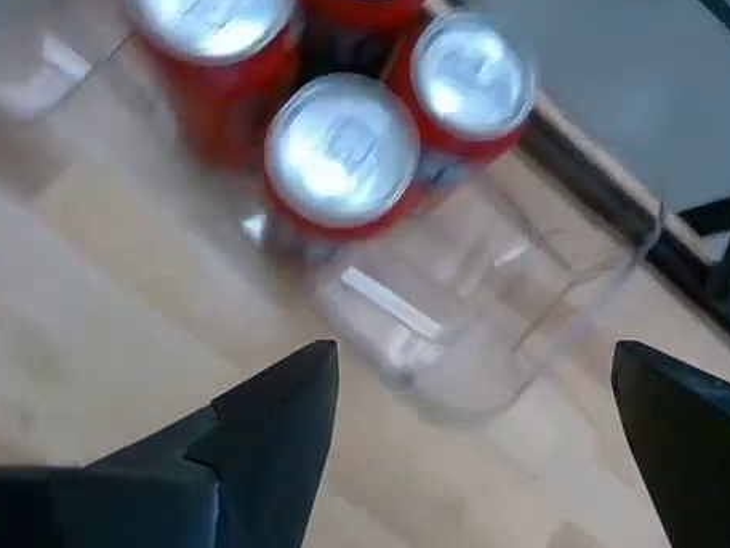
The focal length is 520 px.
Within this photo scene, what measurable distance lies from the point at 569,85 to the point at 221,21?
1.362m

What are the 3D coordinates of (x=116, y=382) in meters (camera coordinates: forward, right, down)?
(0.292, -0.131, 0.057)

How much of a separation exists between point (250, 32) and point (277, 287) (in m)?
0.151

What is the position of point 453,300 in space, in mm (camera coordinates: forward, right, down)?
(330, 57, 17)

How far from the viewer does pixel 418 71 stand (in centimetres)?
20.4

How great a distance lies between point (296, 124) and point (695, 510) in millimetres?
168

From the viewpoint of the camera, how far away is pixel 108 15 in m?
0.313

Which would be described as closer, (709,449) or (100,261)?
(709,449)

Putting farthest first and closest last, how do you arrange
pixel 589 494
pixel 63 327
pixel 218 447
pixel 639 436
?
1. pixel 589 494
2. pixel 63 327
3. pixel 639 436
4. pixel 218 447

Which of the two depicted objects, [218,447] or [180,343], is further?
[180,343]

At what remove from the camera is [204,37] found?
19.2cm

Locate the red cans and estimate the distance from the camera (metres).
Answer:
[341,145], 0.198 metres

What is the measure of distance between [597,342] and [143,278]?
287mm

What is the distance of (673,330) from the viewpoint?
1.164 feet

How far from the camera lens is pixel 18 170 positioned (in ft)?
0.972

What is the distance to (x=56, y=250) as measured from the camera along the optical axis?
295mm

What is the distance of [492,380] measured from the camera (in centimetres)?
32.8

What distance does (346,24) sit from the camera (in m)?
0.217
